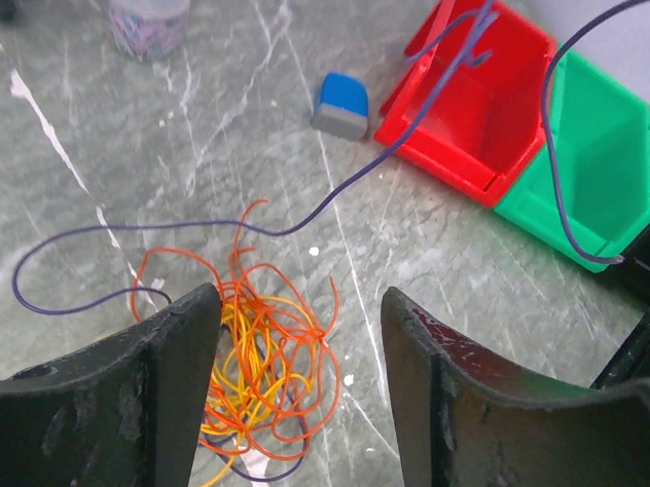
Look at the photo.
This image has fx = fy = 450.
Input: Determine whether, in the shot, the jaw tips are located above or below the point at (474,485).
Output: Above.
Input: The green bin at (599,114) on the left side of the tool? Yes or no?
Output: No.
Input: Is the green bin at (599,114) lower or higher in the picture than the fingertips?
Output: Higher.
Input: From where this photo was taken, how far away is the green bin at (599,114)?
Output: 453 millimetres.
